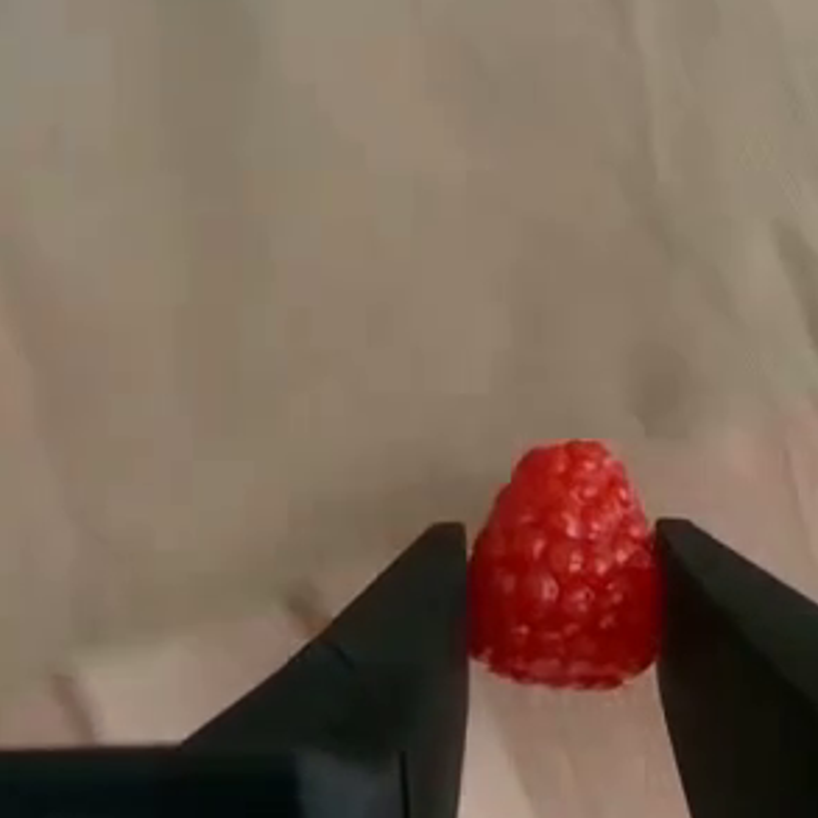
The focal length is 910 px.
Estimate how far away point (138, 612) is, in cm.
13.1
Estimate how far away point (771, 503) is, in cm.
12.4
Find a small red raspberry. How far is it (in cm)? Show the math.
Pixel: (565, 565)
Edges: (566, 442), (566, 688)
Span in pixels = 688 − 442 = 246 px
Actual span ≈ 2.8 cm
Distance from the camera = focal length × actual span / span in pixels = 910 × 2.8 / 246 = 10.4 cm
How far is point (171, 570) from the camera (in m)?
0.131
